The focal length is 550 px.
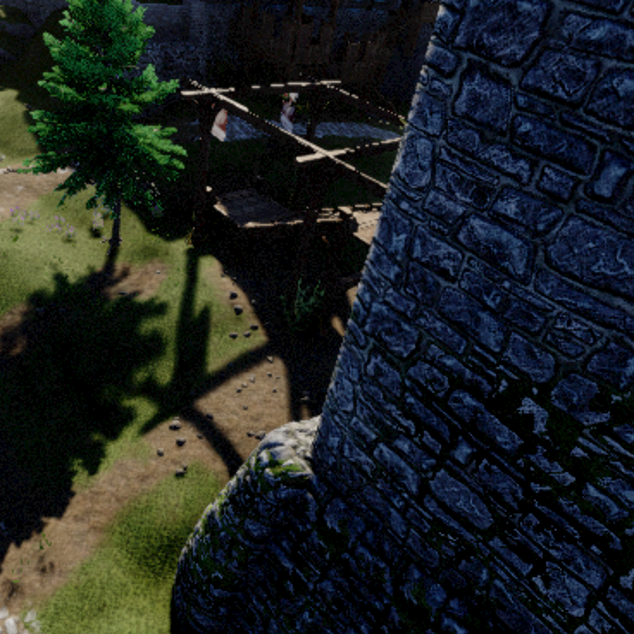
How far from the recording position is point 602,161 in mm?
4823

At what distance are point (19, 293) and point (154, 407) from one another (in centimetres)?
724

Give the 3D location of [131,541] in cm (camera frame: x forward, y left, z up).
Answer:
(1331, 453, -539)

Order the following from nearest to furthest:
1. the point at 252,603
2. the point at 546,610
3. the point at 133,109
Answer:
1. the point at 546,610
2. the point at 252,603
3. the point at 133,109

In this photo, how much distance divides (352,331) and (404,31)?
1870 inches

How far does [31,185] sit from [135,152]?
36.9ft

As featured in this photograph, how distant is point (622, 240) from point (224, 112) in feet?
61.8

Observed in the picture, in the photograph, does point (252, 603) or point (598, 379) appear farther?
point (252, 603)

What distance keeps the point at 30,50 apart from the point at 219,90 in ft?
87.0

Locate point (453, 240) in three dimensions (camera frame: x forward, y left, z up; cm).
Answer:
(609, -146, 85)

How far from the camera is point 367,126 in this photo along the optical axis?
125ft

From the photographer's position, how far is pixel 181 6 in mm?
31642

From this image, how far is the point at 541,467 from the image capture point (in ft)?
20.5

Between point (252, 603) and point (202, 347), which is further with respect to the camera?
point (202, 347)

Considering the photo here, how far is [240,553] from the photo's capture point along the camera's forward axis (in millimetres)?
10238

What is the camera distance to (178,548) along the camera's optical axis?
13.5 meters

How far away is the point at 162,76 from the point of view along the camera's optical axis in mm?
31915

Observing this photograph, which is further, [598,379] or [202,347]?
[202,347]

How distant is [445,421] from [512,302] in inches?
74.5

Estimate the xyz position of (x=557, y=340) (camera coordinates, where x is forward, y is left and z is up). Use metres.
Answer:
(5.64, -2.32, -0.21)

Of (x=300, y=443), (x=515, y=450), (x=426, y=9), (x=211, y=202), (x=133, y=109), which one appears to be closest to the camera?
(x=515, y=450)

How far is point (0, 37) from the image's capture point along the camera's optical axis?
38.7 meters

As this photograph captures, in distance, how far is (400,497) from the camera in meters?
8.06
